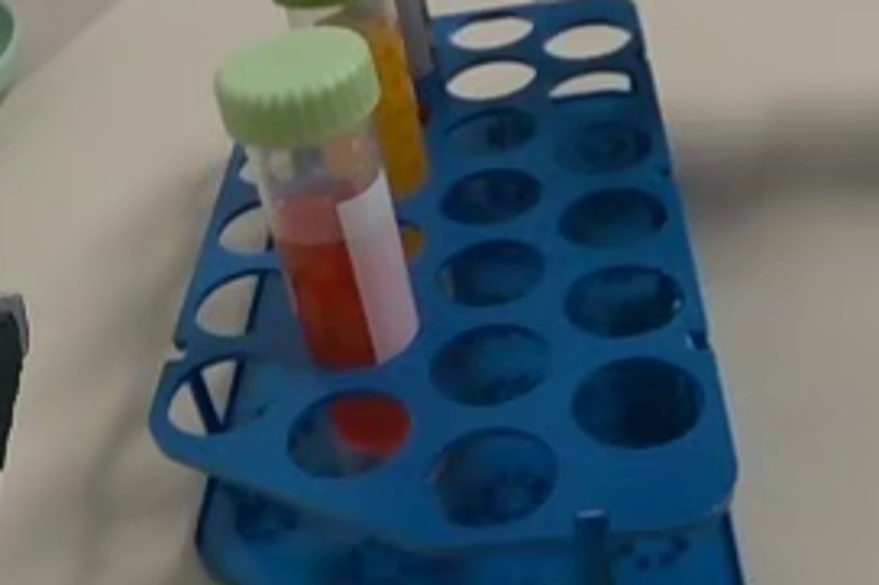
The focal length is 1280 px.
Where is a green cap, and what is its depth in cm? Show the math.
Location: (295, 92)
Opposite edges: (221, 115), (374, 64)
Span in the image = sqrt((374 - 221)**2 + (115 - 64)**2) = 161 px
Real span ~ 3.4 cm
Depth = focal length * real span / span in the image = 1280 * 3.4 / 161 = 27.0 cm
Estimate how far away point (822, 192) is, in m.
0.388
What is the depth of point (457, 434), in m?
0.271
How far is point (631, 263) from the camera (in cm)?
30.7
